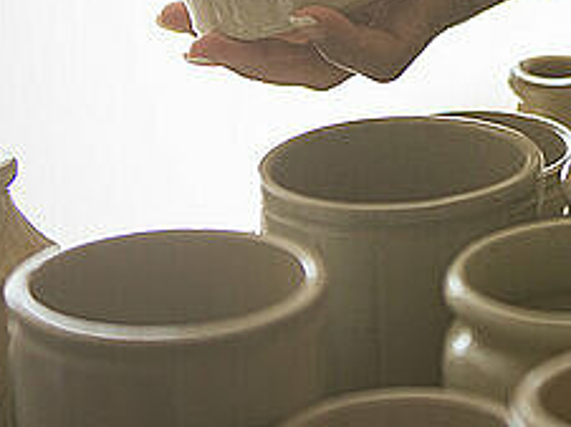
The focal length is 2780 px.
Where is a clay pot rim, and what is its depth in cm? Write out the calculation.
Position in the image: (162, 332)
Edges: (8, 312), (324, 289)
Size in pixels = √((324 − 8)² + (312 − 289)²) = 317 px
True size ≈ 9.8 cm
Distance = focal length × true size ÷ size in pixels = 2780 × 9.8 ÷ 317 = 85.9 cm
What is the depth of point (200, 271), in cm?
93.5
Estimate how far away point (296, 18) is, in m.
1.105
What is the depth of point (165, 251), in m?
0.937
